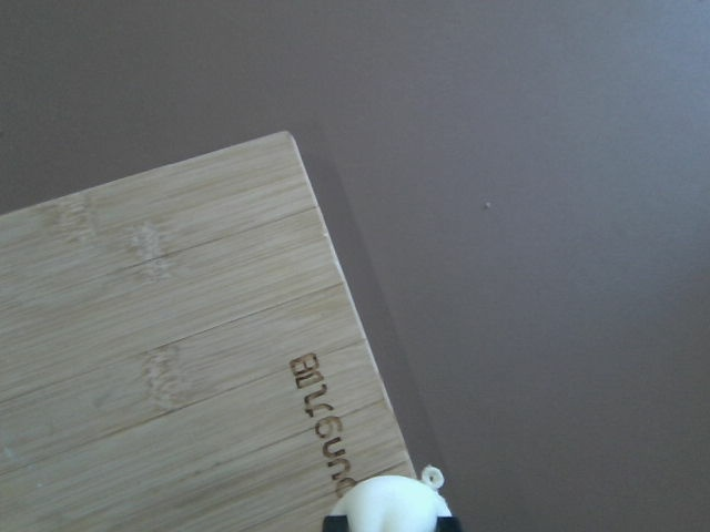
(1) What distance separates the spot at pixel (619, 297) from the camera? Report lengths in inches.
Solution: 8.6 inches
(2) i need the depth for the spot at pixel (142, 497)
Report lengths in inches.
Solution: 6.7 inches
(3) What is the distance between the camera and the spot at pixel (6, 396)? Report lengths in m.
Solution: 0.173 meters
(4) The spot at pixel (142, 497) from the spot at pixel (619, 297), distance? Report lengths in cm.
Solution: 20.0 centimeters
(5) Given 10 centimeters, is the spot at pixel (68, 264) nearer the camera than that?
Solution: no
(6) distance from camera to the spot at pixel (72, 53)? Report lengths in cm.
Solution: 21.5 centimeters
